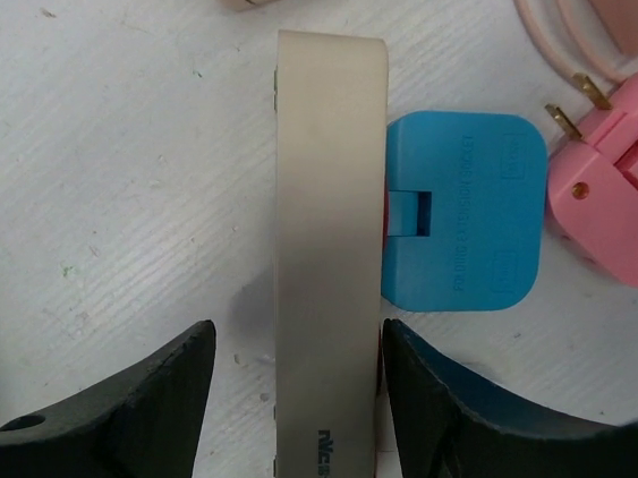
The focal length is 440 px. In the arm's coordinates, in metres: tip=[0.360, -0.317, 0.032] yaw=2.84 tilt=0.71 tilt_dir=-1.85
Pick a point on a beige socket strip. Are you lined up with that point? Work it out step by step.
Beige socket strip: pixel (331, 78)
Spot straight below the gripper: (300, 324)
Gap right in the image ≈ 0.010 m
Gap up in the image ≈ 0.072 m
Image right, in the arm's axes = (cos(yaw), sin(yaw)) = (cos(2.84), sin(2.84)) = (-0.955, 0.297)
Image up, in the arm's axes = (-sin(yaw), cos(yaw)) = (-0.297, -0.955)
Move = gap right * image right + gap up * image up = 0.010 * (-0.955, 0.297) + 0.072 * (-0.297, -0.955) = (-0.031, -0.066) m
Target = tip + move = (0.360, -0.317) + (-0.031, -0.066) = (0.329, -0.383) m
Length of the move = sqrt((-0.031)^2 + (-0.066)^2) = 0.073 m
Lined up (within 0.02 m)? 0.073 >= 0.02, so no
